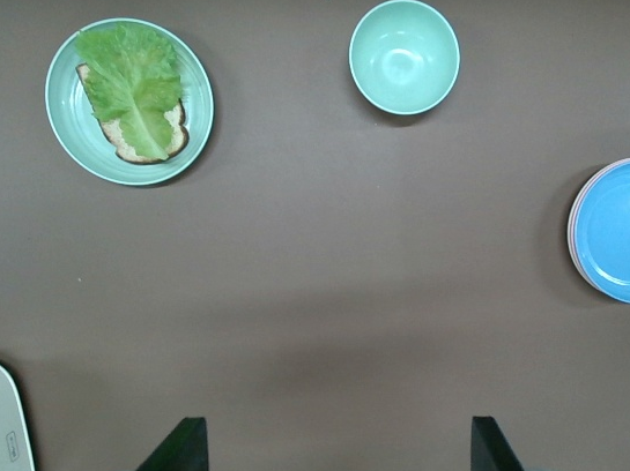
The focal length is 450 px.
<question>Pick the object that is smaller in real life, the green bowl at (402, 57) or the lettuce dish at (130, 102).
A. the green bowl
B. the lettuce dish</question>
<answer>A</answer>
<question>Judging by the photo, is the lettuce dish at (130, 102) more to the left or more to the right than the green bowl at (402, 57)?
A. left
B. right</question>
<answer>A</answer>
